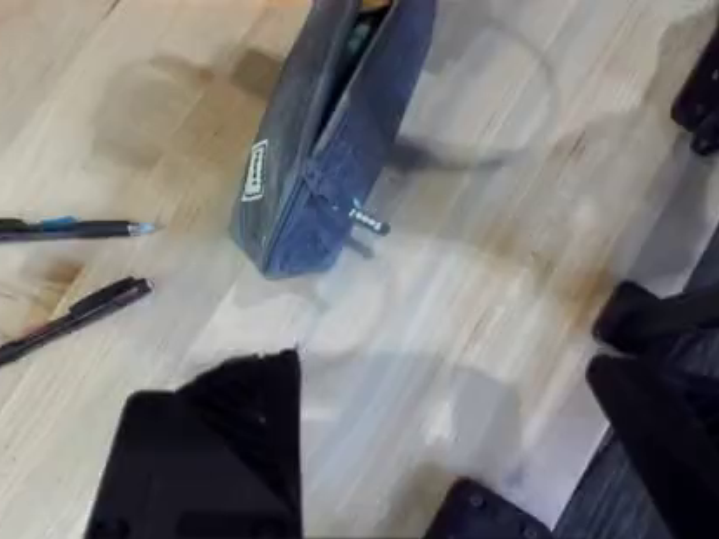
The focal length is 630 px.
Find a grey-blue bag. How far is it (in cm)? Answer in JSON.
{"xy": [332, 119], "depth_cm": 35.2}
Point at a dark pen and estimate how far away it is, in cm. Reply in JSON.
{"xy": [120, 294], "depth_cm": 41.8}
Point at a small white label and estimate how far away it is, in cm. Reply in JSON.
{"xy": [256, 174], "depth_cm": 39.4}
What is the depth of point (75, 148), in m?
0.439
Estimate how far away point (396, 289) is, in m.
0.434
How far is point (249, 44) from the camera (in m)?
0.453
